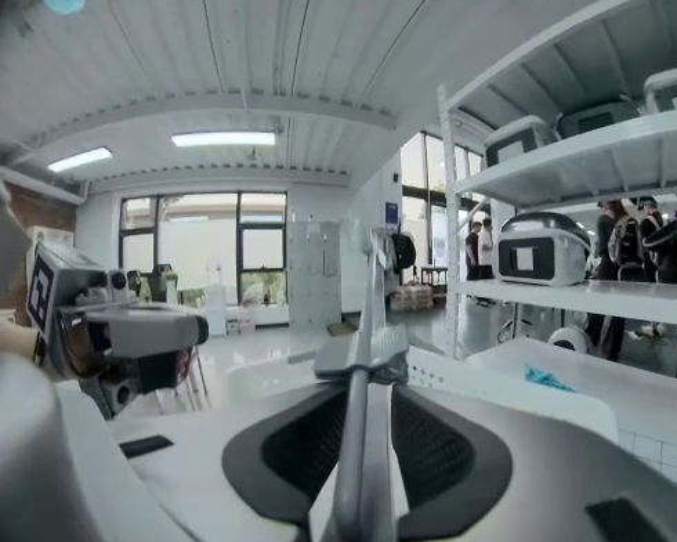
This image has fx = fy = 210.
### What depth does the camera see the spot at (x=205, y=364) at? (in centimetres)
Approx. 226 centimetres

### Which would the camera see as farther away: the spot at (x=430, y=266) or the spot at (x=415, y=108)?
The spot at (x=430, y=266)

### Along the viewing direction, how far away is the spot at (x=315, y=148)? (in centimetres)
Approx. 284 centimetres

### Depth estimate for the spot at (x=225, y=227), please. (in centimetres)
Approx. 358 centimetres

